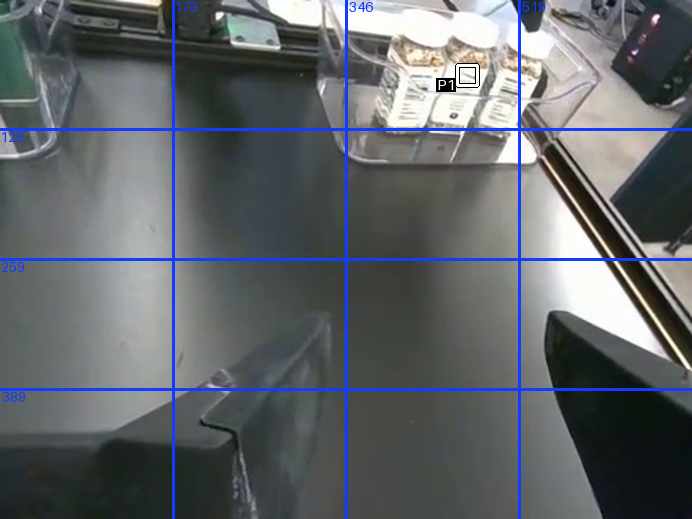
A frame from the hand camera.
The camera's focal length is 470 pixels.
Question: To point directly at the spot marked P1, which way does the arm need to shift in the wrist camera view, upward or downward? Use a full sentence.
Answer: Seen from the hand camera, aiming at the spot marked P1 calls for a shift up.

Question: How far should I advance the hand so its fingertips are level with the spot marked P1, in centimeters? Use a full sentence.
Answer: Along the tool axis, the spot marked P1 sits beyond the tool tip by 38.6 cm.

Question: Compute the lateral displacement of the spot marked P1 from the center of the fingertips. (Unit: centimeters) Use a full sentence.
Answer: The lateral move that lines the hand up with the spot marked P1 is 5.0 cm to the right.

